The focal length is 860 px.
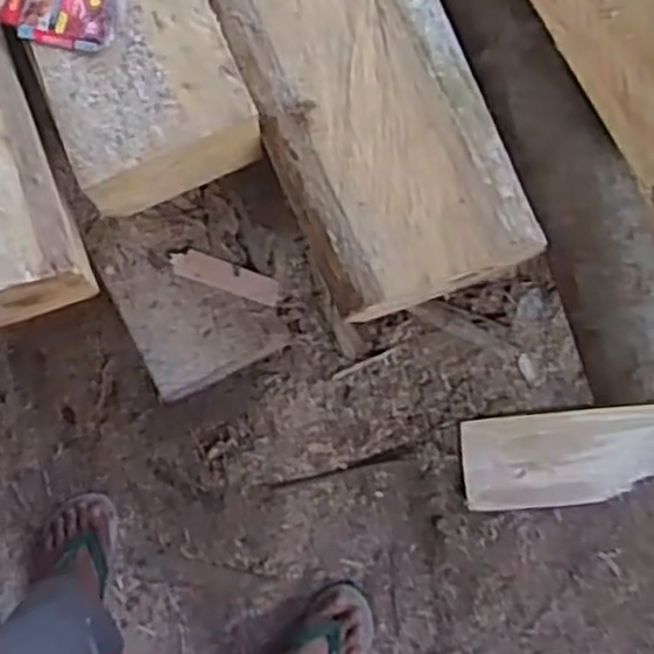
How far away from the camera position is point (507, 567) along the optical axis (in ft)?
4.432

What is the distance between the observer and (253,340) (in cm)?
117.2

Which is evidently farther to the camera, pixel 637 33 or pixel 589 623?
pixel 589 623

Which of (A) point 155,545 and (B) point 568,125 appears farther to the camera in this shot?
(A) point 155,545

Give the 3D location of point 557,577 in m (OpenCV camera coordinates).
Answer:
(0.348, 0.376, 1.339)

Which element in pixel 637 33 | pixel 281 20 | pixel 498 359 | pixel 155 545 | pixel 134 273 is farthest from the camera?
pixel 155 545

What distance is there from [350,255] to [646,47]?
0.352 meters

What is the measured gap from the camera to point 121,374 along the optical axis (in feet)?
4.797

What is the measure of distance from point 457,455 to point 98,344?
626 millimetres

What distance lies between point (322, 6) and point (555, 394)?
28.54 inches

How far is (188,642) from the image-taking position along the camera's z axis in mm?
1436

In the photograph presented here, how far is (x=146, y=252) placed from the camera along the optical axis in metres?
1.151

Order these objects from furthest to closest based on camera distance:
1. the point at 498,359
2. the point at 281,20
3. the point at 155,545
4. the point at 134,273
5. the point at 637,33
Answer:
the point at 155,545 → the point at 498,359 → the point at 134,273 → the point at 281,20 → the point at 637,33

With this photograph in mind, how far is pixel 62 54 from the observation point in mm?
857

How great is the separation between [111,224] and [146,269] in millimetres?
77

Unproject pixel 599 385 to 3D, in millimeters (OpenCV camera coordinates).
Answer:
(307, 64, 980)

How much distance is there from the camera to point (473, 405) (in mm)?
1339

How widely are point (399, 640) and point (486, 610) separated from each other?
145mm

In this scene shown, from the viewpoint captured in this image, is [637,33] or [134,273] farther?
[134,273]

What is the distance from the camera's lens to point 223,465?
1401 mm

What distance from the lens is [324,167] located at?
2.925 ft

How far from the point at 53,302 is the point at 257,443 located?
0.559 meters

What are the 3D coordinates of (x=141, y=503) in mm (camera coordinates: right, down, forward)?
(-310, 291, 1450)
